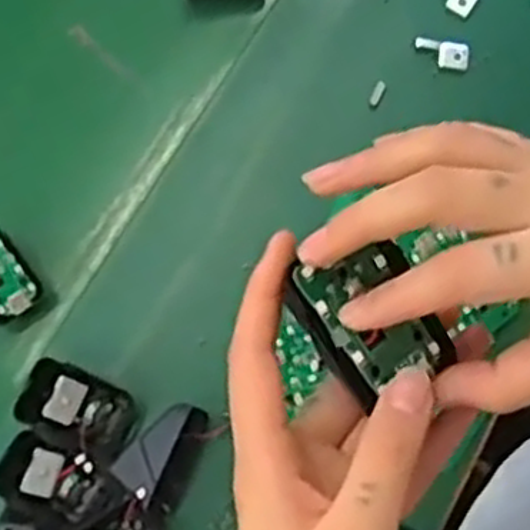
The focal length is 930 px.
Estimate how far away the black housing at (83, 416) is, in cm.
62.4
